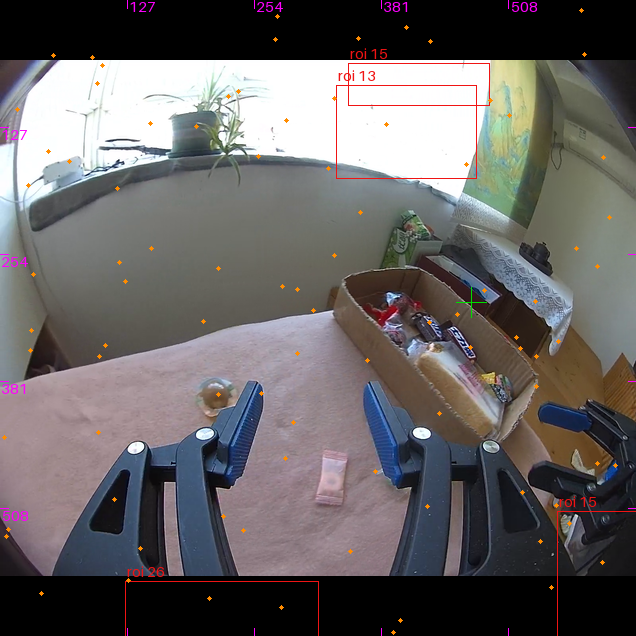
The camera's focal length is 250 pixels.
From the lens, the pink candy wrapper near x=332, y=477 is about 173 millimeters away.
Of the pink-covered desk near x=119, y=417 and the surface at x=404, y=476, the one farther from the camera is the pink-covered desk near x=119, y=417.
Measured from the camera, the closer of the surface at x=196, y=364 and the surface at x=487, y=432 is the surface at x=487, y=432.
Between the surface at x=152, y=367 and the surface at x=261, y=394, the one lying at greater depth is the surface at x=152, y=367.
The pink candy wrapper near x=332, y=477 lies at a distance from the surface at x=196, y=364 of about 180 millimeters.
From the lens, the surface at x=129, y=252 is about 451 millimeters away.
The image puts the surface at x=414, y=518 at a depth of 42 millimeters.
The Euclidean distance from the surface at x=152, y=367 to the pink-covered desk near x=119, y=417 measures 72 millimeters.
